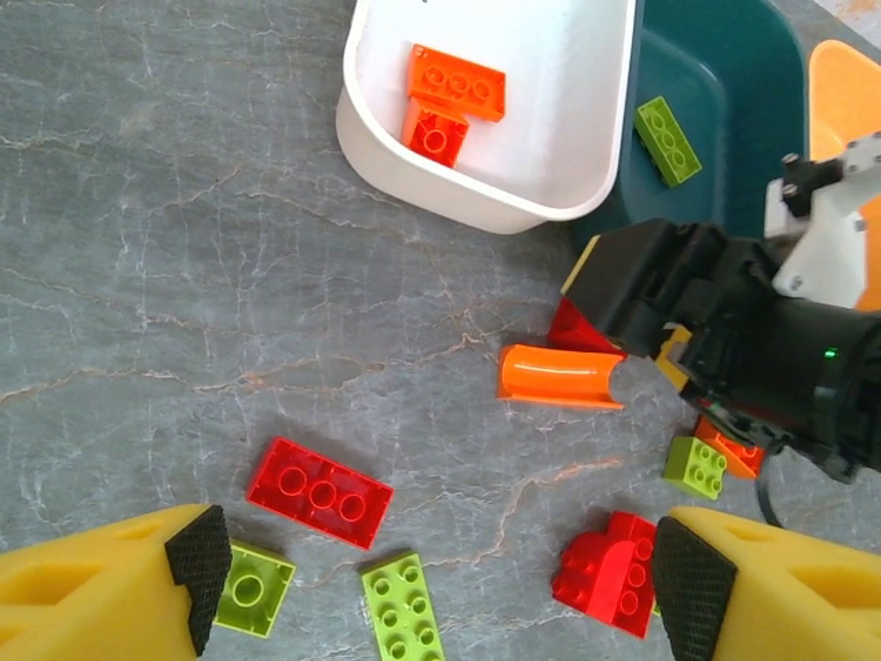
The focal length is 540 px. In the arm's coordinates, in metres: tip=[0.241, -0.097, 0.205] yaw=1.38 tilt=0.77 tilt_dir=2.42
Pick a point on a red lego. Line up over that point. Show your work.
Red lego: at (298, 485)
Going straight down, the gripper lands at: (277, 476)
Error right in the image ≈ 0.009 m
Error up in the image ≈ -0.004 m
Image right, in the arm's axes = (cos(yaw), sin(yaw)) = (cos(1.38), sin(1.38)) = (0.190, 0.982)
Image up, in the arm's axes = (-sin(yaw), cos(yaw)) = (-0.982, 0.190)
Move = error right · image right + error up · image up = 0.009 · (0.190, 0.982) + (-0.004) · (-0.982, 0.190) = (0.006, 0.008) m
Target = tip + move = (0.241, -0.097) + (0.006, 0.008) = (0.247, -0.089) m
Length of the move = √(0.006² + 0.008²) = 0.010 m
Already lined up (within 0.02 m)? 0.010 < 0.02, so yes
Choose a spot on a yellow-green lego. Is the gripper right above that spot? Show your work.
Yellow-green lego: at (695, 467)
Going straight down, the gripper lands at: (277, 476)
Error right in the image ≈ 0.266 m
Error up in the image ≈ -0.005 m
Image right, in the arm's axes = (cos(yaw), sin(yaw)) = (cos(1.38), sin(1.38)) = (0.190, 0.982)
Image up, in the arm's axes = (-sin(yaw), cos(yaw)) = (-0.982, 0.190)
Move = error right · image right + error up · image up = 0.266 · (0.190, 0.982) + (-0.005) · (-0.982, 0.190) = (0.055, 0.260) m
Target = tip + move = (0.241, -0.097) + (0.055, 0.260) = (0.296, 0.163) m
Length of the move = √(0.055² + 0.260²) = 0.266 m
Lined up (within 0.02 m)? 0.266 ≥ 0.02, so no
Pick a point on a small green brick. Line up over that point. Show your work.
Small green brick: at (665, 141)
Going straight down, the gripper lands at: (277, 476)
Error right in the image ≈ 0.276 m
Error up in the image ≈ 0.235 m
Image right, in the arm's axes = (cos(yaw), sin(yaw)) = (cos(1.38), sin(1.38)) = (0.190, 0.982)
Image up, in the arm's axes = (-sin(yaw), cos(yaw)) = (-0.982, 0.190)
Move = error right · image right + error up · image up = 0.276 · (0.190, 0.982) + 0.235 · (-0.982, 0.190) = (-0.178, 0.316) m
Target = tip + move = (0.241, -0.097) + (-0.178, 0.316) = (0.063, 0.219) m
Length of the move = √((-0.178)² + 0.316²) = 0.363 m
Already lined up (within 0.02 m)? 0.363 ≥ 0.02, so no
